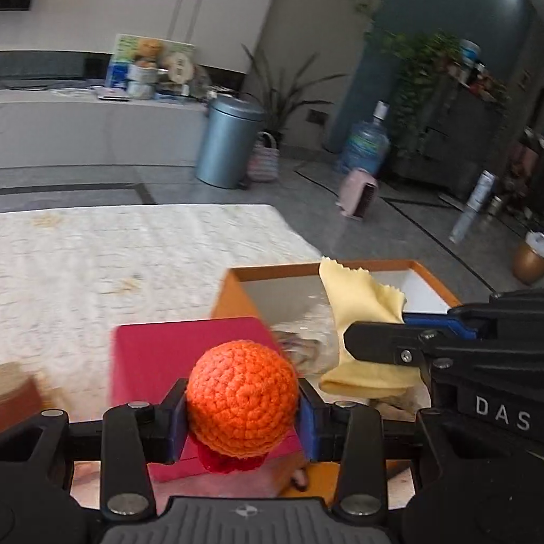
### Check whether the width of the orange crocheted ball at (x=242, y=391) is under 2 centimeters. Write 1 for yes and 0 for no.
0

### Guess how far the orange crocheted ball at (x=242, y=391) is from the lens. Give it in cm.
11.8 centimeters.

